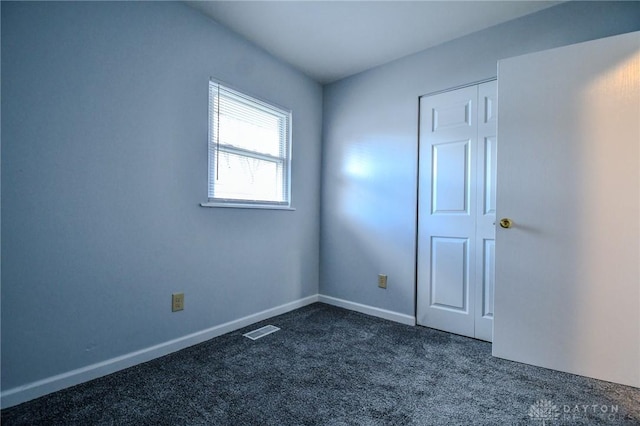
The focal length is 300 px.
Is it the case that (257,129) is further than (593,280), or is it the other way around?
(257,129)

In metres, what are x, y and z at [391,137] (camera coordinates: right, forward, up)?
(0.64, 2.69, 0.67)

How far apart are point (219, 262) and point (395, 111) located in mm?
1944

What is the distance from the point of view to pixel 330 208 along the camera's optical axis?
3.11 meters

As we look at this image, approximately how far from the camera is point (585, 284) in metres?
1.66

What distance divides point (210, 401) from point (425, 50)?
285 cm

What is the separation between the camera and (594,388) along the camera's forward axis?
1554 millimetres

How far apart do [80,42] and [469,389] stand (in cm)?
269

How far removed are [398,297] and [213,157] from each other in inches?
74.7

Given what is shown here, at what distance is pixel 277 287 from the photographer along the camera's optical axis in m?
2.71

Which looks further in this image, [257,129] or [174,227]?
[257,129]

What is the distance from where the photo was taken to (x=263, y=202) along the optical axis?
8.41ft

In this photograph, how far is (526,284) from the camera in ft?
5.95

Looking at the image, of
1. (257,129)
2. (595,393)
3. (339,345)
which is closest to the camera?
(595,393)

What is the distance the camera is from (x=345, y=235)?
2.99 m

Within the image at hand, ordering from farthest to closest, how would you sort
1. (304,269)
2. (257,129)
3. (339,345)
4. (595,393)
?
(304,269) → (257,129) → (339,345) → (595,393)

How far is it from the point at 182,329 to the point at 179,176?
40.1 inches

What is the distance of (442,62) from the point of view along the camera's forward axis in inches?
95.1

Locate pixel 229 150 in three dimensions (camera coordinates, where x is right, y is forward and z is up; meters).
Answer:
(-0.69, 2.30, 0.48)

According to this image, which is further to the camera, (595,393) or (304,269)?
(304,269)

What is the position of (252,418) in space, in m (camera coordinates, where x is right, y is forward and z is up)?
(-0.29, 1.32, -0.90)

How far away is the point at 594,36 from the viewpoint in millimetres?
1839

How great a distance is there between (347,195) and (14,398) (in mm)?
2521
